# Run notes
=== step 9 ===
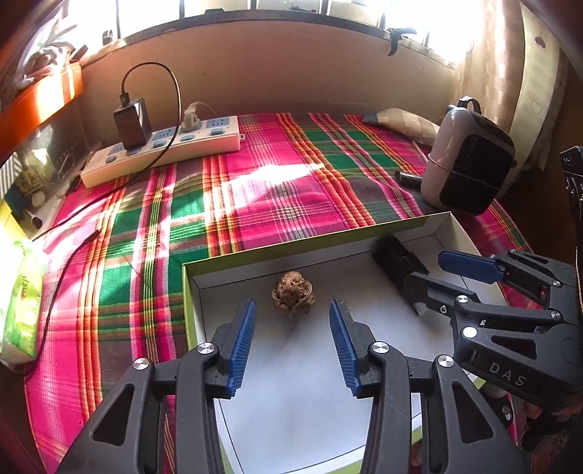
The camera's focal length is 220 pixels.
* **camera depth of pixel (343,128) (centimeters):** 35.0
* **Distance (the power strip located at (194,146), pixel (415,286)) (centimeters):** 28.5
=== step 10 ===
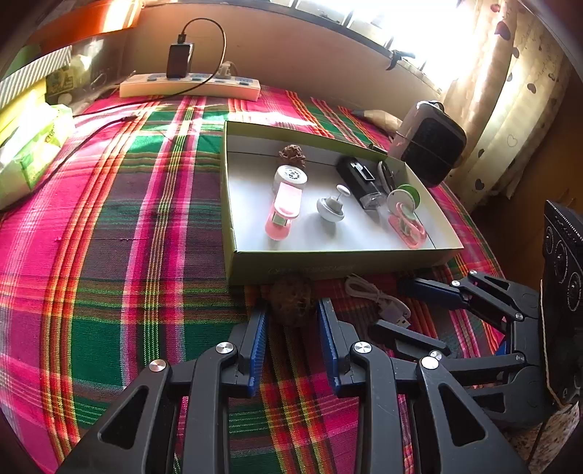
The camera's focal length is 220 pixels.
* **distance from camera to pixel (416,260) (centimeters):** 17.2
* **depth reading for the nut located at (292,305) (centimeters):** 11.4
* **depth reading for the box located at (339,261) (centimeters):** 13.3
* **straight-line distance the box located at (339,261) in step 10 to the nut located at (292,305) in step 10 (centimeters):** 4.0
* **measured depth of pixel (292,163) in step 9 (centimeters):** 26.3
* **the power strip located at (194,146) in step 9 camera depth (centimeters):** 24.9
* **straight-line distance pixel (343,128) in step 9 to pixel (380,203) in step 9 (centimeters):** 19.9
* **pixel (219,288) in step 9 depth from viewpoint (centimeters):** 15.8
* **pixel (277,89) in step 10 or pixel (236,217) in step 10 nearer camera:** pixel (236,217) in step 10
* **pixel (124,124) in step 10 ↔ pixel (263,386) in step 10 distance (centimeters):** 31.0
